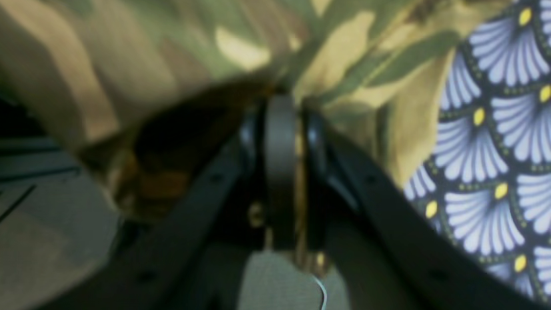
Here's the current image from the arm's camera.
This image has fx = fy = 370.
> Hey, which is nearer the camera, the spot at (528, 285) or the spot at (28, 33)?
The spot at (28, 33)
> Report the depth value at the T-shirt at pixel (168, 11). (Unit: m)
0.115 metres
> Is the spot at (478, 103) in front of the spot at (27, 255), as seen from the camera?
Yes
> Tell me the distance from the viewpoint to the spot at (491, 177). (Unit: m)
0.135 metres
> Determine whether the spot at (196, 249) is positioned farther from the camera than the spot at (386, 113).
No
